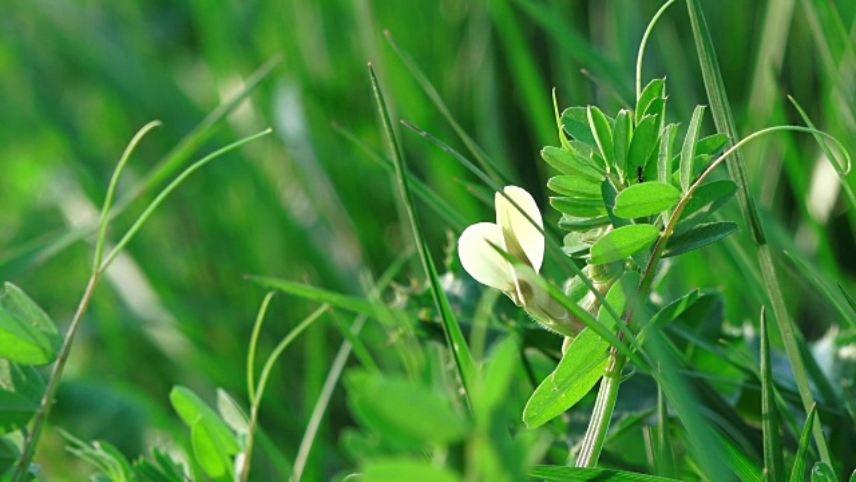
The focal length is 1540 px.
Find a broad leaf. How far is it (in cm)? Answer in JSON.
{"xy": [569, 379], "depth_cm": 28.3}
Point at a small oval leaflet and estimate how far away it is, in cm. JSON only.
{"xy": [646, 200], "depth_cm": 27.8}
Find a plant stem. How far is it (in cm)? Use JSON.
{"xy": [602, 413], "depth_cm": 27.8}
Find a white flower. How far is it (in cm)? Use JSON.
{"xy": [518, 249], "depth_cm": 28.3}
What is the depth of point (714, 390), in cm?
35.4
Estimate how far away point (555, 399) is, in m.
0.288
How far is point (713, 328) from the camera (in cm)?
37.7
